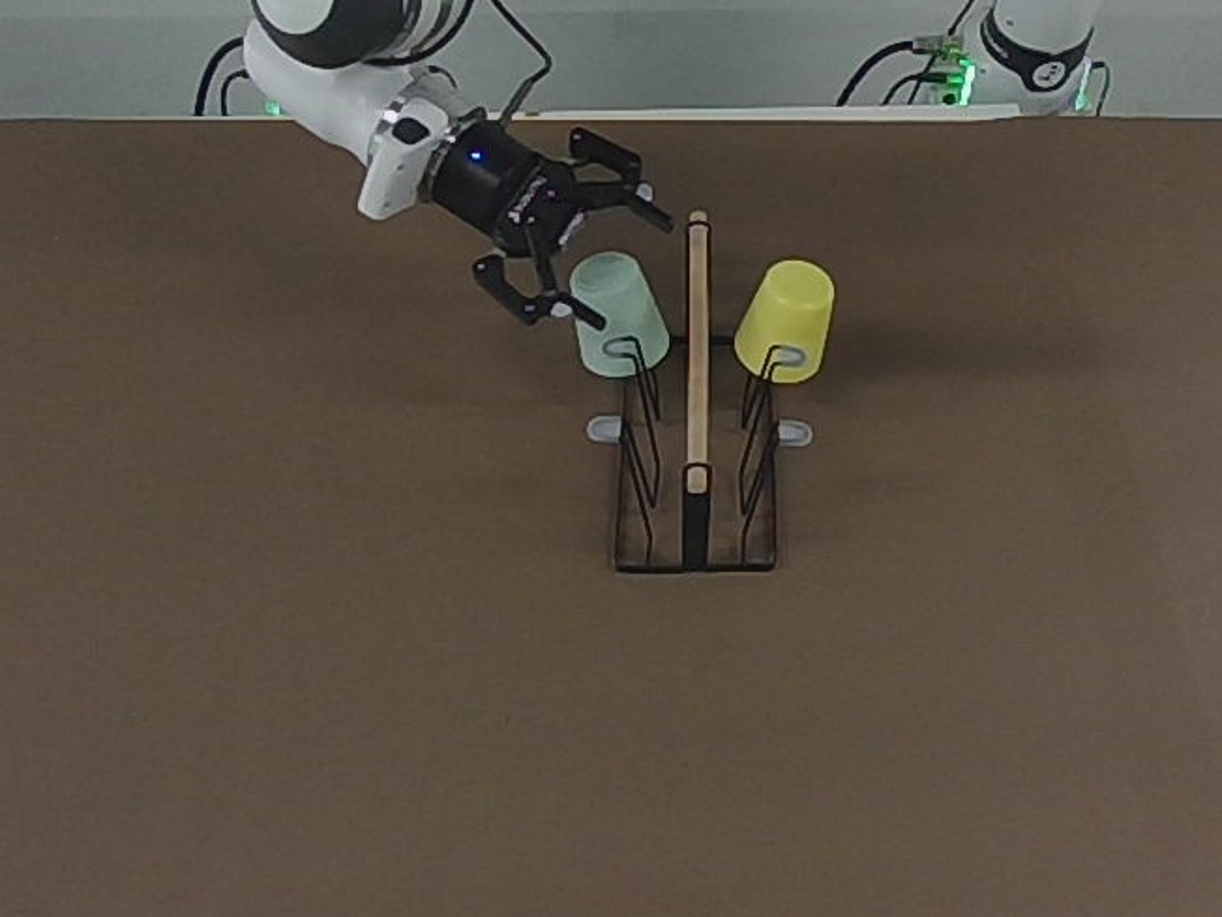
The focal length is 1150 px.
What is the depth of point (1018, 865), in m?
0.82
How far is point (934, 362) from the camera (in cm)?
107.1
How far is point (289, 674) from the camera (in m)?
0.89
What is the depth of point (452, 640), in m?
0.91
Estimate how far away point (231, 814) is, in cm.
82.5
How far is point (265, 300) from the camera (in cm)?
109.2
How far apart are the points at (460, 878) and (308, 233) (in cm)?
62.8
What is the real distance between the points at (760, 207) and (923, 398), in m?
0.27
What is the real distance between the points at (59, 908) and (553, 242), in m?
0.57
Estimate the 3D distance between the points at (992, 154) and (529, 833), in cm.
80.8
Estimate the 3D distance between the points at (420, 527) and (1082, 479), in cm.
56.7
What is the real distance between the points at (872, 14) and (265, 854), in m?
1.56
